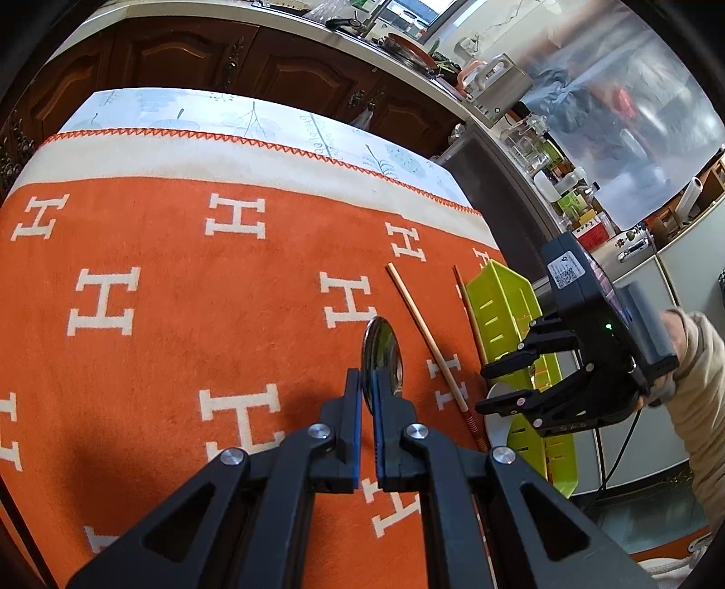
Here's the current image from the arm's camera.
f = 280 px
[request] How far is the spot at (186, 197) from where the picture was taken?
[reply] 16.6 cm
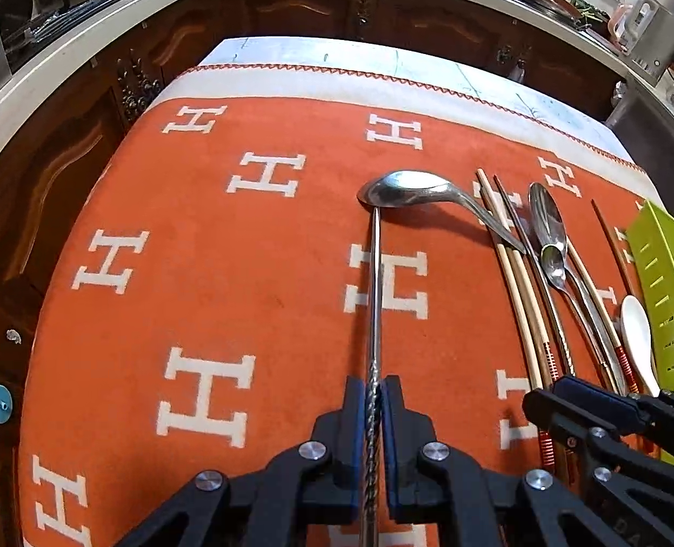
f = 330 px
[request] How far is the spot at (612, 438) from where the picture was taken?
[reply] 8.5 cm
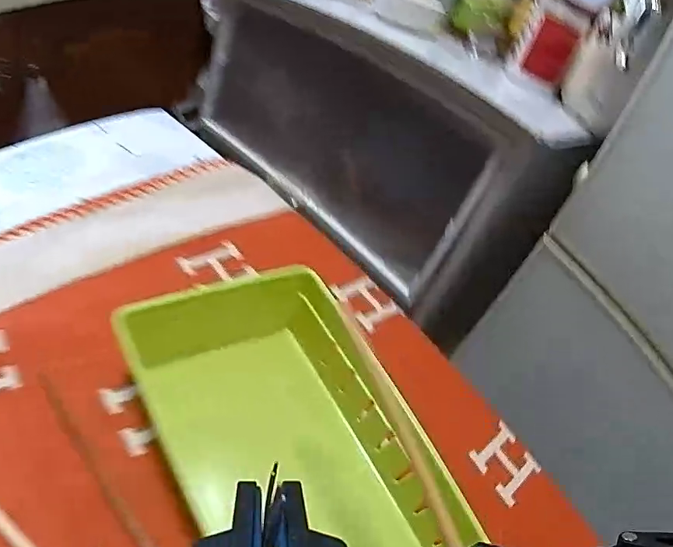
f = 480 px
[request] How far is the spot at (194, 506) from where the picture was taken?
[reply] 17.0 cm
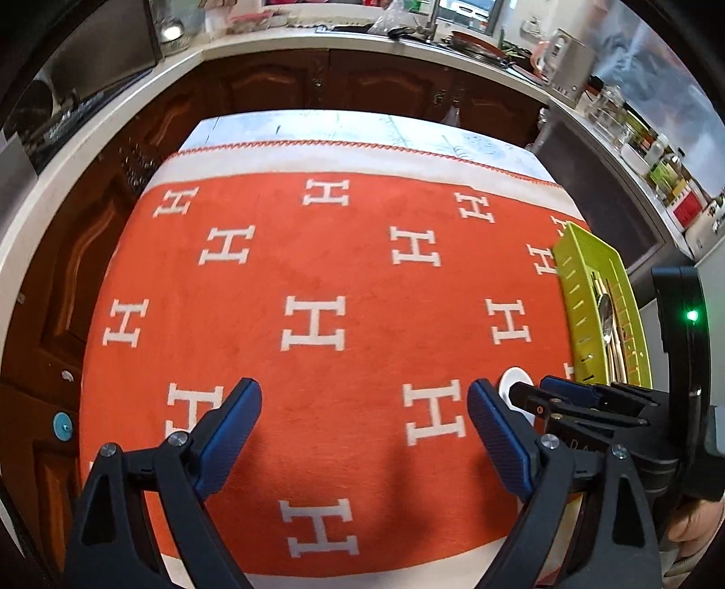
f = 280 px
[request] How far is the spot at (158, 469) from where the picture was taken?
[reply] 5.3 cm
